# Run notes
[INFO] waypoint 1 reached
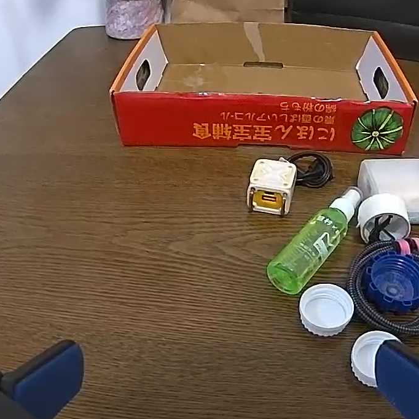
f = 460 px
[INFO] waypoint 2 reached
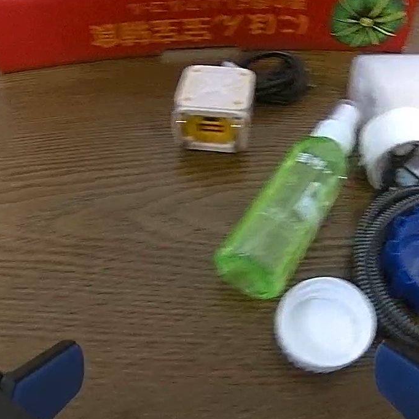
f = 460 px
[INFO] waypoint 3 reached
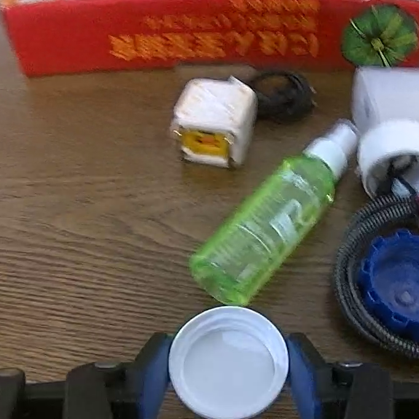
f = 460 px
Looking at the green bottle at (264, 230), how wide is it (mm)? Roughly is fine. 34 mm
